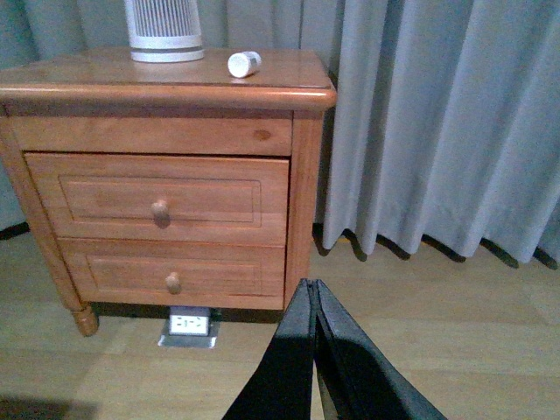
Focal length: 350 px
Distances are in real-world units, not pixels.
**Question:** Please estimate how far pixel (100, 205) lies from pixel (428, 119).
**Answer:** 688 millimeters

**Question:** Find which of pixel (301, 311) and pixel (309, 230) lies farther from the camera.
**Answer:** Pixel (309, 230)

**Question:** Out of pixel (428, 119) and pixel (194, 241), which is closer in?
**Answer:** Pixel (194, 241)

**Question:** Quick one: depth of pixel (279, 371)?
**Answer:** 65 millimeters

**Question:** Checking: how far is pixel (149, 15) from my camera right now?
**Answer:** 568 millimeters

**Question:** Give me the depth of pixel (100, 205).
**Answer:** 551 millimeters

